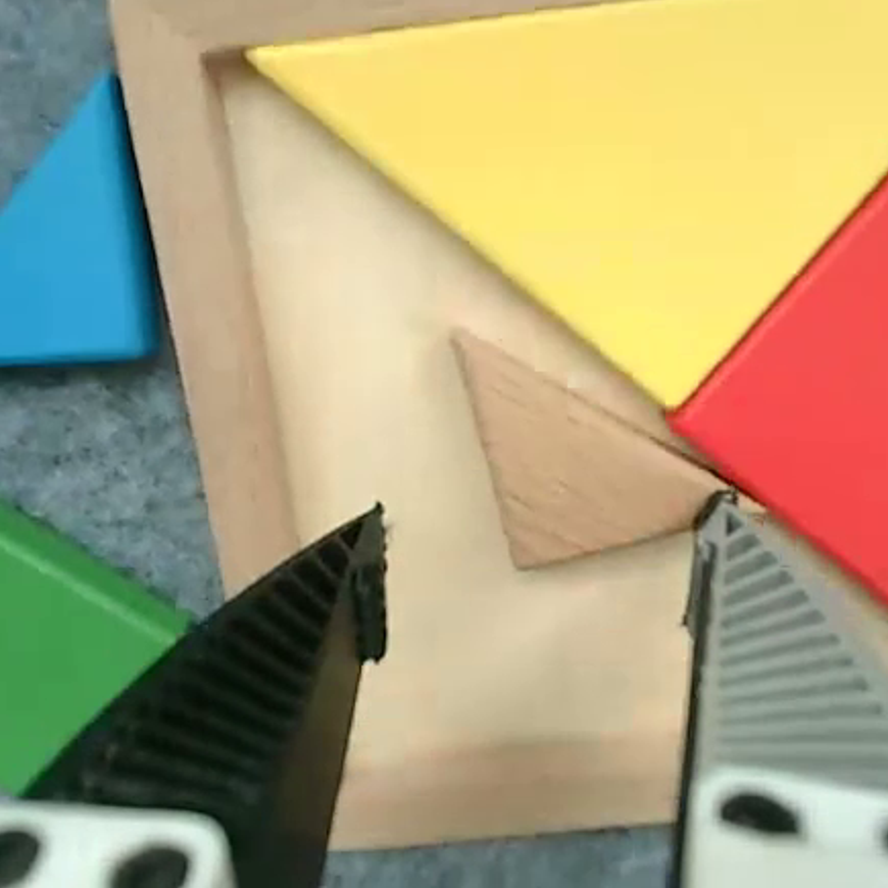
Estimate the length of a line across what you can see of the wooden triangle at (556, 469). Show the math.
Real span ≈ 2.5 cm
Opposite edges: (510, 554), (593, 402)
Apparent span = √((593 - 510)² + (554 - 402)²) = 173 px
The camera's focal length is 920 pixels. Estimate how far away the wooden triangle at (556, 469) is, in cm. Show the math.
Depth = focal length × real span / apparent span = 920 × 2.5 / 173 = 13.3 cm
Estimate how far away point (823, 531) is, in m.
0.122
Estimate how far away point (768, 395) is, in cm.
11.7
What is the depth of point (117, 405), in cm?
12.9
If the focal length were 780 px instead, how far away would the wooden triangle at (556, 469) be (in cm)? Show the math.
Depth = focal length × real span / apparent span = 780 × 2.5 / 173 = 11.3 cm
